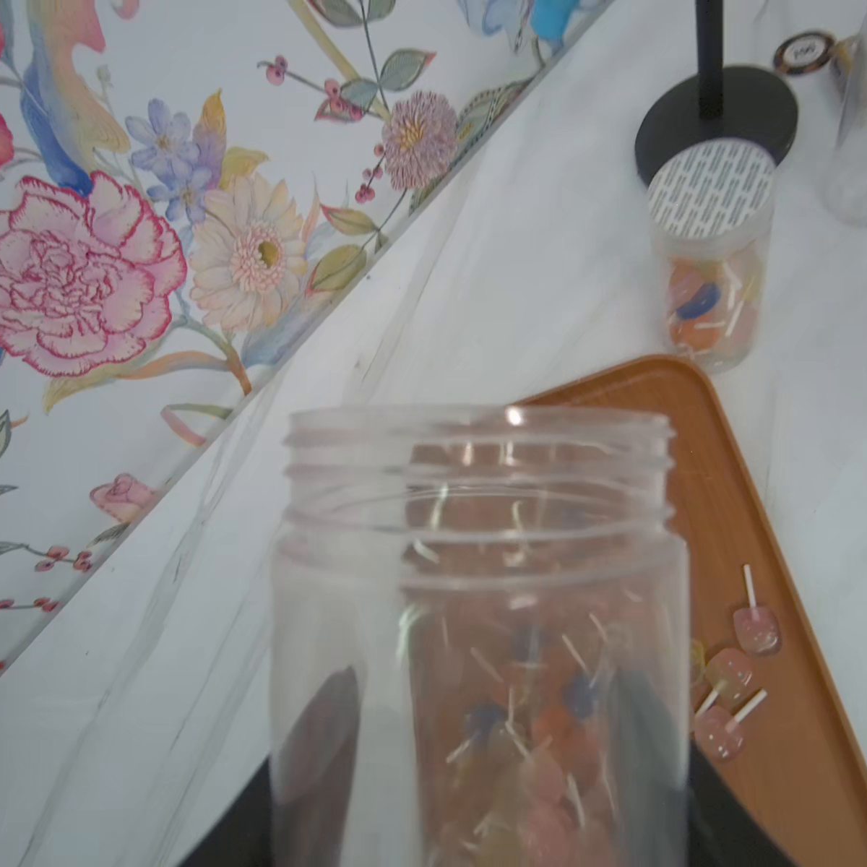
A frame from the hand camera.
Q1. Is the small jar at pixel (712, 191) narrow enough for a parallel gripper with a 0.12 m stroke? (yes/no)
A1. Yes.

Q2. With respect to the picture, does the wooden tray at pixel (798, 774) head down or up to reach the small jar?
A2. Up.

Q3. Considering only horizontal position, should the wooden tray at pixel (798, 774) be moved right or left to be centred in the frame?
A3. Left.

